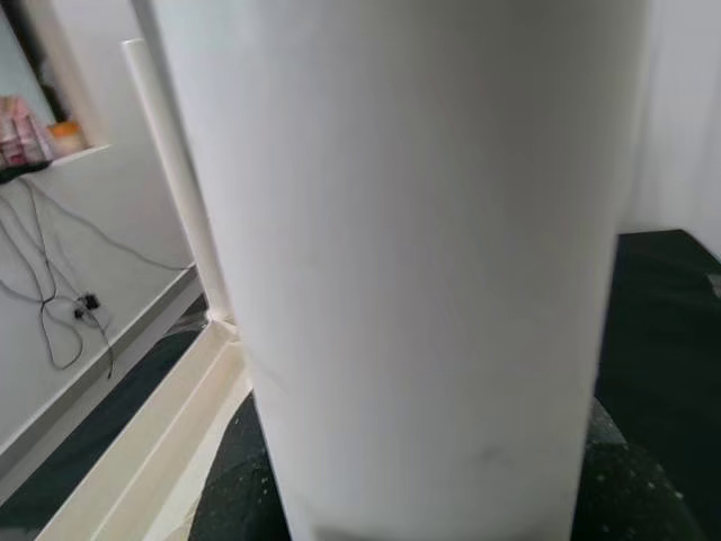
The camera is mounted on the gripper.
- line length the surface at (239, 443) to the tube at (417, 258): 4.6 centimeters
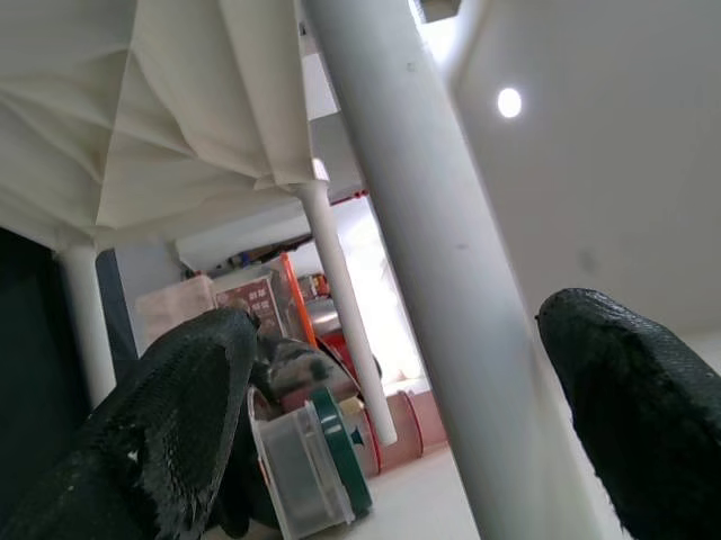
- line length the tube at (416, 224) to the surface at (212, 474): 6.2 centimeters
